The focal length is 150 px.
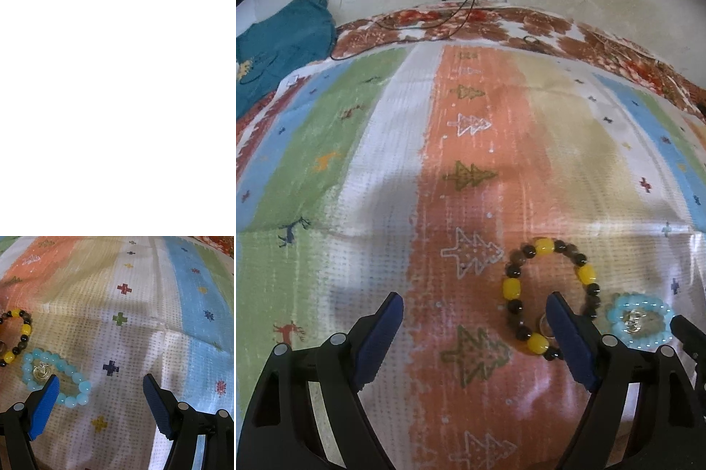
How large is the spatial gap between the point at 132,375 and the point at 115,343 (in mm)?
39

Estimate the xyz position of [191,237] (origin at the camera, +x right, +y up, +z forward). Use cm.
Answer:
(28.5, 40.6, 36.3)

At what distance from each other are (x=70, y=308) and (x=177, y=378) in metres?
0.147

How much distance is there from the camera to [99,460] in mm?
111

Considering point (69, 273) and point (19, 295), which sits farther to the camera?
point (69, 273)

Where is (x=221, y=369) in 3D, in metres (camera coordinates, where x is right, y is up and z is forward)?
(0.140, -0.025, 0.160)

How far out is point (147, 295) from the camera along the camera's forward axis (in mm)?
191

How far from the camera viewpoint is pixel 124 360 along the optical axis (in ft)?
0.500

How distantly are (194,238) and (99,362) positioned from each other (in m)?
0.561

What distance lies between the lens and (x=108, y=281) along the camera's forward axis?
194mm

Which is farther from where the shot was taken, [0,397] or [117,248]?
[117,248]

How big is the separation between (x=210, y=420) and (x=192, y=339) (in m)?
0.119

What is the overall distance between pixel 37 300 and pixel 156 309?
0.161 metres

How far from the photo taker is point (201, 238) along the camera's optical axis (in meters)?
0.371

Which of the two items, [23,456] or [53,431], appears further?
[53,431]

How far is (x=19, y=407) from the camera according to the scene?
0.222 ft

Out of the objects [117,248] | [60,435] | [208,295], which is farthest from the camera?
[117,248]

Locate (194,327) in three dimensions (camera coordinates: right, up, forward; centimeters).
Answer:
(10.7, 3.3, 18.2)

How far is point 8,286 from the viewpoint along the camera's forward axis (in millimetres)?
178

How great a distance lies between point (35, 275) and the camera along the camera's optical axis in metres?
0.192

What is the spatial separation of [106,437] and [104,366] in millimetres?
71

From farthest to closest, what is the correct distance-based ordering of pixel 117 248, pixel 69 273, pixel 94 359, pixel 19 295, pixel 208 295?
1. pixel 117 248
2. pixel 208 295
3. pixel 69 273
4. pixel 19 295
5. pixel 94 359

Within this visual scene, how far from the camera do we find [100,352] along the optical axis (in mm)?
153
